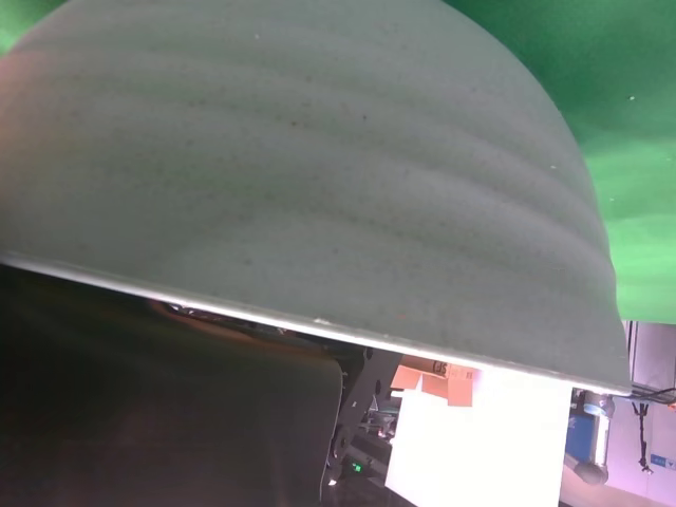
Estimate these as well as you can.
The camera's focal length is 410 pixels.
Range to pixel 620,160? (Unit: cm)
17.3 centimetres
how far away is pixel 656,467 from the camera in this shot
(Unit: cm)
365.2 centimetres
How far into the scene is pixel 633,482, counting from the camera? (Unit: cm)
372.9 centimetres
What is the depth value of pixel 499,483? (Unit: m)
2.235 metres
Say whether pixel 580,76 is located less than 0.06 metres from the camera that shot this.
nope
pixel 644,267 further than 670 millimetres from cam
nope
